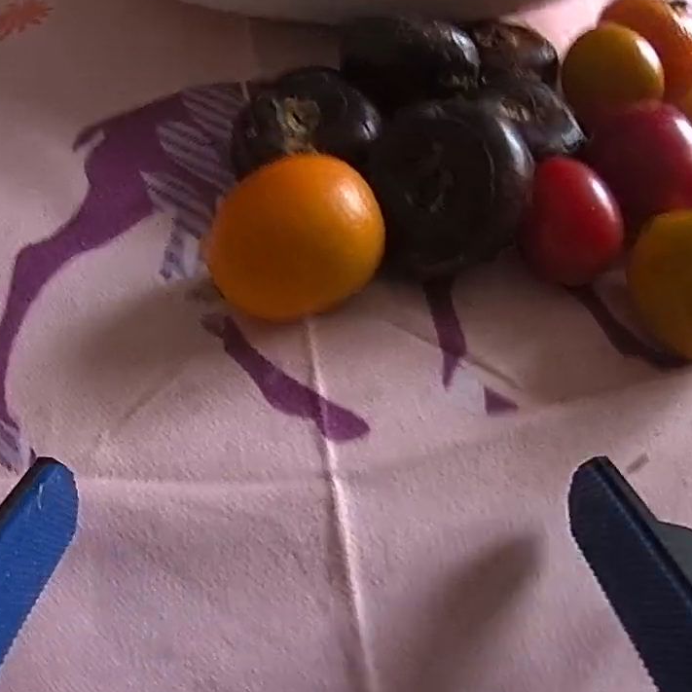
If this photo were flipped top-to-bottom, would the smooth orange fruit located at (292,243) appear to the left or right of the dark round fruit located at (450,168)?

Left

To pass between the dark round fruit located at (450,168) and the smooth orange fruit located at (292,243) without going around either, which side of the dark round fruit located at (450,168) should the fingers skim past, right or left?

Left

